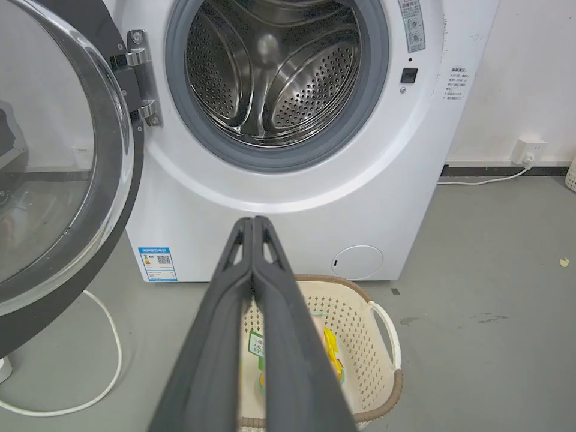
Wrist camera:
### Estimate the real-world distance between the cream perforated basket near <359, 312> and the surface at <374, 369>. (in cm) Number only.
9.2

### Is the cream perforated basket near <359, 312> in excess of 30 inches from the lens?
No.

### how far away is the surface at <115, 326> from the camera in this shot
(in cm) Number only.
59.5

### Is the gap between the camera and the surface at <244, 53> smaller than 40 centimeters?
No.

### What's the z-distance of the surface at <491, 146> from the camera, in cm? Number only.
112.0

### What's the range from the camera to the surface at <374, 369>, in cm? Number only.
47.3

